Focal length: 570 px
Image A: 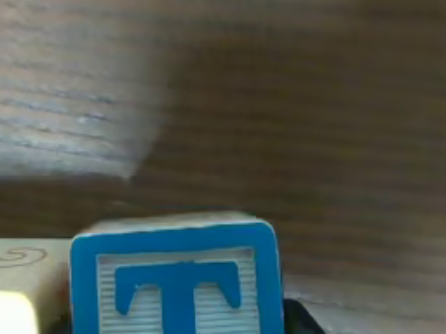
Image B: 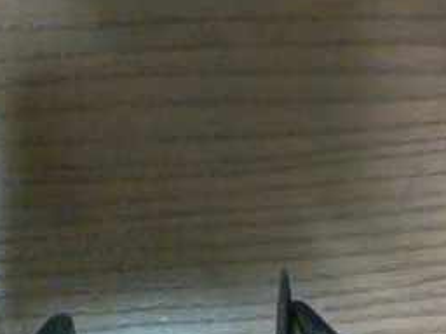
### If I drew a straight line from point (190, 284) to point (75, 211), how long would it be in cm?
about 2.8 cm

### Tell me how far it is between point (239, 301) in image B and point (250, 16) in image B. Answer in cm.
about 5.8 cm

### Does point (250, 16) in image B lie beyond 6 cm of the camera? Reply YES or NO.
YES

